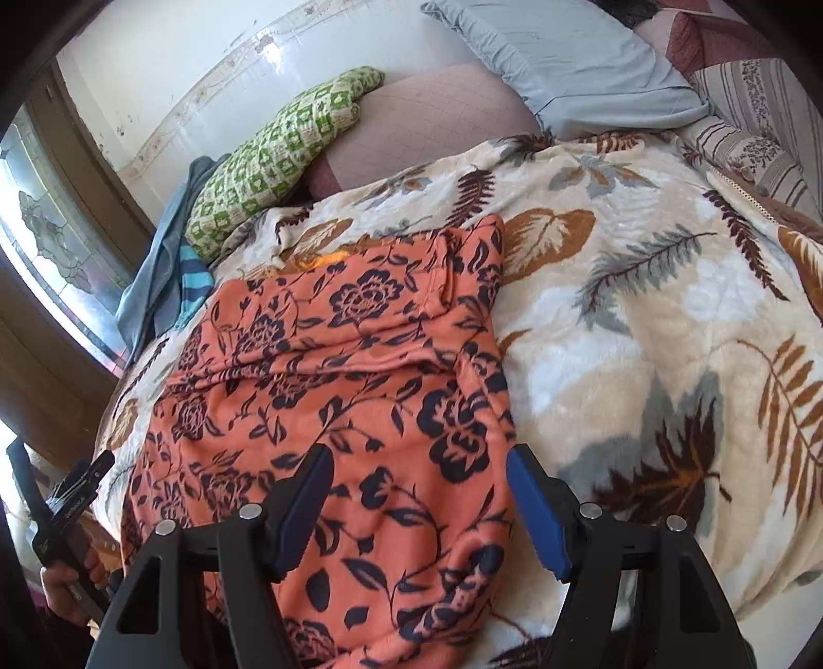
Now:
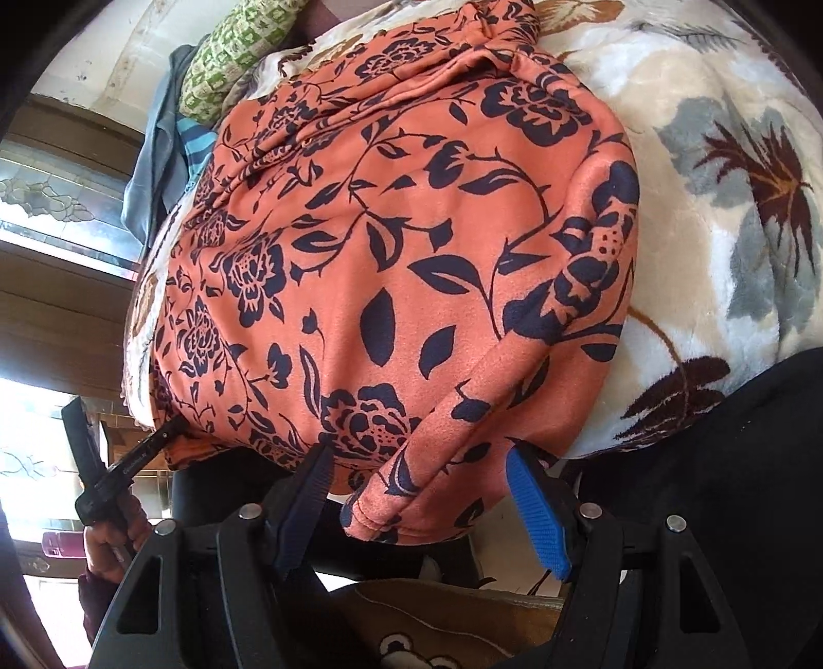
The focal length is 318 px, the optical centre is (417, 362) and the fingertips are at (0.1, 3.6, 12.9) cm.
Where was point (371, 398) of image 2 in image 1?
[311, 627]
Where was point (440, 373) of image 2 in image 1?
[357, 630]
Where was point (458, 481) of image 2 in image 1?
out of view
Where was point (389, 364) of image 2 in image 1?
[324, 612]
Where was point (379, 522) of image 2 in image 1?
out of view
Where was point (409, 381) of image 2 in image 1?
[337, 626]
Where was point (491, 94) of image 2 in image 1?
[427, 406]
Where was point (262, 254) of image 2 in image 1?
[234, 496]
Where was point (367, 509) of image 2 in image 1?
out of view
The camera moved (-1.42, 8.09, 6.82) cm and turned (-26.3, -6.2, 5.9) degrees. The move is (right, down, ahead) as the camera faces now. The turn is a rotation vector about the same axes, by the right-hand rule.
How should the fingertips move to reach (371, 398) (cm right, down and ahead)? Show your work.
Match in image 1: (311, 627)
Lens distortion: too large to triangulate
Depth by eye ≈ 15.1 cm
Right of the camera = (x - centre x) × depth / focal length = (371 - 417) × 15.1 / 318 = -2.2 cm
Down from the camera = (y - centre y) × depth / focal length = (398 - 362) × 15.1 / 318 = 1.7 cm
From the fingertips = (right, down, depth) - fingertips = (-2.2, 1.7, 15.1) - (0.1, 3.6, 12.9) = (-2.3, -1.9, 2.2) cm
Would the fingertips close on that exact spot? no
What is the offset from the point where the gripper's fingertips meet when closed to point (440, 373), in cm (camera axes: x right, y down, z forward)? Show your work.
Match in image 1: (357, 630)
Lens distortion: too large to triangulate
Depth by eye ≈ 13.1 cm
Right of the camera = (x - centre x) × depth / focal length = (440 - 417) × 13.1 / 318 = 0.9 cm
Down from the camera = (y - centre y) × depth / focal length = (373 - 362) × 13.1 / 318 = 0.5 cm
From the fingertips = (right, down, depth) - fingertips = (0.9, 0.5, 13.1) - (0.1, 3.6, 12.9) = (0.8, -3.1, 0.2) cm
Would the fingertips close on that exact spot? no
